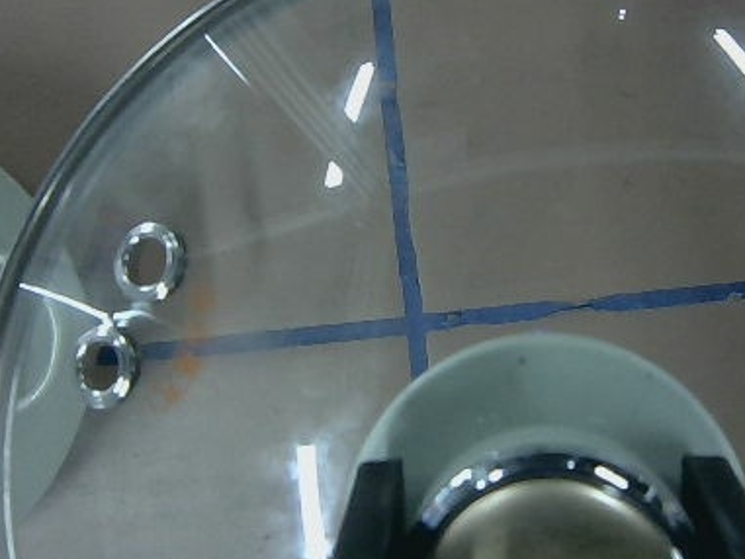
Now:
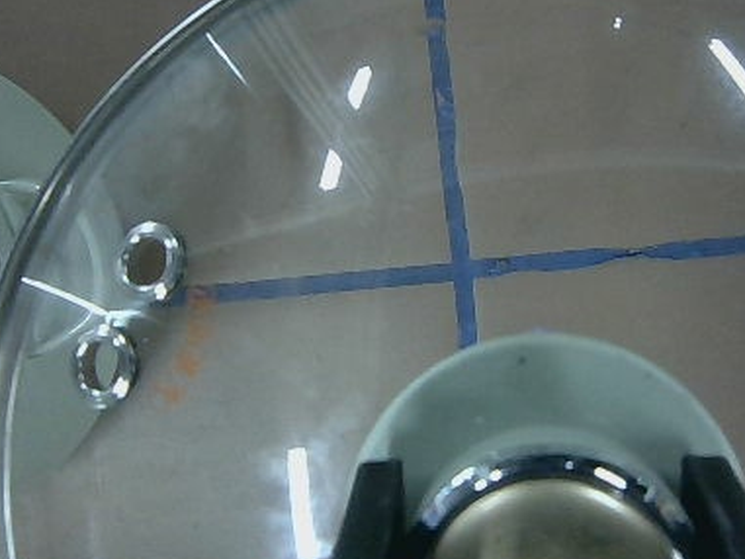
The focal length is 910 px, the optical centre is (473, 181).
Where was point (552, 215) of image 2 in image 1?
[502, 270]
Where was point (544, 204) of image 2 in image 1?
[494, 259]
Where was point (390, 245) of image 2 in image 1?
[345, 300]
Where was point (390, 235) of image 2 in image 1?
[345, 291]
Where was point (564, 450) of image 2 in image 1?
moved
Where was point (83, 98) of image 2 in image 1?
[43, 160]
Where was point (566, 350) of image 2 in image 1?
moved
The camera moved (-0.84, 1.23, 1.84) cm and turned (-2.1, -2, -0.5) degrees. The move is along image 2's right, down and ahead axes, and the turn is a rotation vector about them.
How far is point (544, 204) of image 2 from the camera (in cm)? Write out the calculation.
In image 1: (494, 259)
Lens distortion: small
With the camera's turn undone = (494, 259) rotated by (2.1, 2, 0.5) degrees = (525, 226)
Parallax in y = 226 - 204 = 22 px
Pixels from centre = 226 - 181 = 45 px
Depth = (focal length * move down - pixels from centre * move ahead) / parallax = (910 * 1.23 - 45 * 1.84) / 22 = (1119.3 - 82.8) / 22 = 1036.5 / 22 = 47.1 cm
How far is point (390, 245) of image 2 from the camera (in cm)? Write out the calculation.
In image 1: (345, 300)
Lens distortion: small
With the camera's turn undone = (345, 300) rotated by (2.1, 2, 0.5) degrees = (377, 265)
Parallax in y = 265 - 245 = 20 px
Pixels from centre = 265 - 181 = 84 px
Depth = (focal length * move down - pixels from centre * move ahead) / parallax = (910 * 1.23 - 84 * 1.84) / 20 = (1119.3 - 154.56) / 20 = 964.74 / 20 = 48.2 cm
